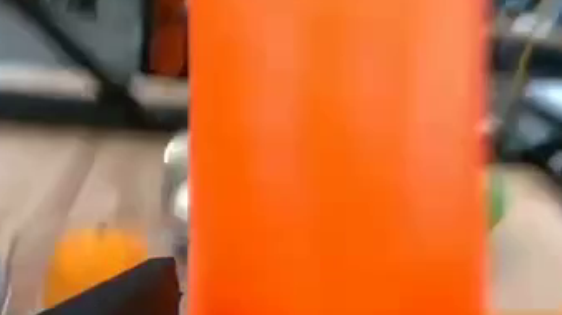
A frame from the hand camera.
Is pixel (256, 121) less than 60 mm away from where the picture was taken? Yes or no?
Answer:
No.
Find the distance between pixel (72, 226) and the camera.
Answer:
455 mm.
What distance is pixel (150, 15) from the camera at?
Answer:
2452 mm.
How far is pixel (554, 2) from where the picture was taken?
Answer:
2269 mm.
please estimate depth for pixel (342, 247)
Answer:
96 mm.
